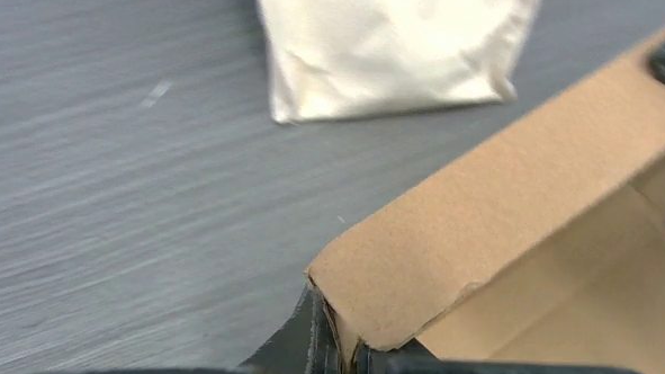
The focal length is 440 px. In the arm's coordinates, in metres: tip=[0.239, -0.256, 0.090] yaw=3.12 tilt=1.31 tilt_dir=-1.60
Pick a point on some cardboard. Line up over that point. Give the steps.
Cardboard: pixel (519, 206)
Where the gripper would land: (346, 297)
Offset right in the image ≈ 0.040 m
Offset up in the image ≈ 0.004 m
Image right, in the arm's axes = (cos(yaw), sin(yaw)) = (cos(3.12), sin(3.12)) = (-1.000, 0.022)
Image up, in the arm's axes = (-sin(yaw), cos(yaw)) = (-0.022, -1.000)
Move = offset right × image right + offset up × image up = 0.040 × (-1.000, 0.022) + 0.004 × (-0.022, -1.000) = (-0.040, -0.003) m
Target = tip + move = (0.239, -0.256) + (-0.040, -0.003) = (0.199, -0.259) m
Distance to move = √((-0.040)² + (-0.003)²) = 0.040 m
Lined up before the move (within 0.02 m)? 0.040 ≥ 0.02, so no
